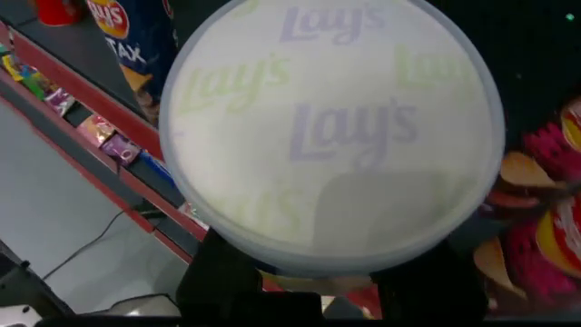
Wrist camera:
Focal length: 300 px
Q: what's the gap in depth from the spot at (101,50) to the spot at (154,174)
[a] 35 cm
[b] 65 cm
A: [a]
Q: depth of the spot at (183,239)
[a] 114 cm
[b] 169 cm
A: [a]
Q: How far is the spot at (101,50) located from the spot at (154,174)?
[a] 25 cm
[b] 41 cm
A: [b]
Q: Estimate the real-world distance between the spot at (134,150) and the spot at (97,282).
[a] 65 cm
[b] 12 cm
[c] 22 cm
[d] 37 cm
A: [a]
Q: For this image, is the spot at (40,144) less than 57 cm away from the camera?
[a] Yes
[b] No
A: [b]
